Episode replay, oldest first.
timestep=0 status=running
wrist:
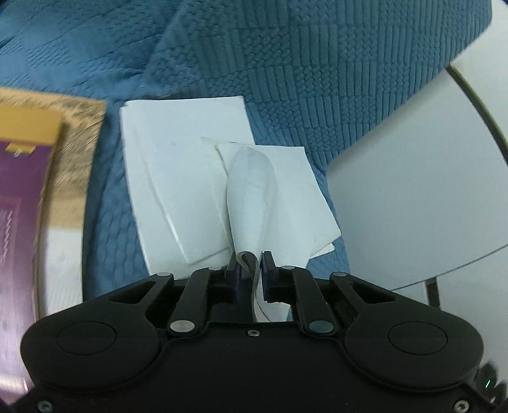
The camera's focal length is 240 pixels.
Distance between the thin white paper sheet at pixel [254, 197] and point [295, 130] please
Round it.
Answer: About 8 inches.
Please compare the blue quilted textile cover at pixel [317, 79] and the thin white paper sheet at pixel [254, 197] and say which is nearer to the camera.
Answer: The thin white paper sheet.
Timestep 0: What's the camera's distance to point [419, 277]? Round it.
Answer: About 13 inches.
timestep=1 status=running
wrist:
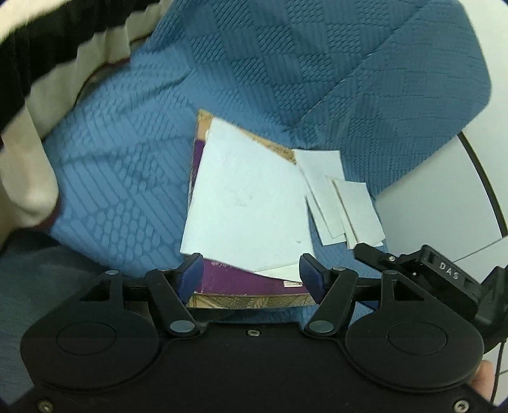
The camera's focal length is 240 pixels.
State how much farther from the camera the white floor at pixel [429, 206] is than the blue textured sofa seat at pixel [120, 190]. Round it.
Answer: About 14 inches.
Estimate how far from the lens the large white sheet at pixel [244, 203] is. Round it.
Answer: About 11 inches.
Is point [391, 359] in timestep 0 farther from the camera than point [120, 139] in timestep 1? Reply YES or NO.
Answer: NO.
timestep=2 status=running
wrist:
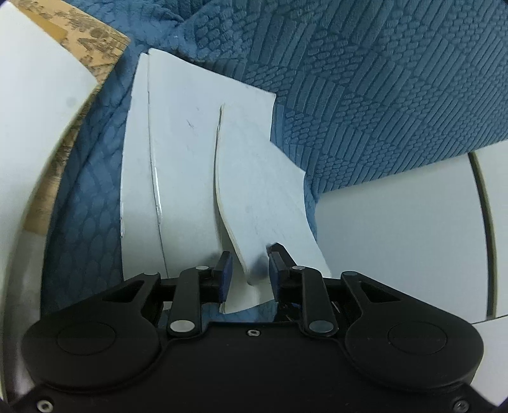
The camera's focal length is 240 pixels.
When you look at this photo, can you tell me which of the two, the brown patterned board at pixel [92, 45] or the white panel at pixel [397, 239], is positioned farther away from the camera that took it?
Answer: The white panel.
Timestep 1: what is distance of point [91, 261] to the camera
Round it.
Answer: About 8 inches.
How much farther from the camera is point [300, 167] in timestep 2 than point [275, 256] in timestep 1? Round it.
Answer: 3 inches.
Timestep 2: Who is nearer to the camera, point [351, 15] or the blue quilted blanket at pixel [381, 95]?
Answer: Point [351, 15].
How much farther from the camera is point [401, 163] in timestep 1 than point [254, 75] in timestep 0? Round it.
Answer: 11 inches.
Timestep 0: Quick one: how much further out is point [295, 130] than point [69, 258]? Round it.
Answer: About 9 inches.
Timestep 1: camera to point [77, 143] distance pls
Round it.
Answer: About 8 inches.
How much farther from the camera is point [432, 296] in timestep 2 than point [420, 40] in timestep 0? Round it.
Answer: 5 inches.
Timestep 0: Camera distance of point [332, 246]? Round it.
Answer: About 13 inches.
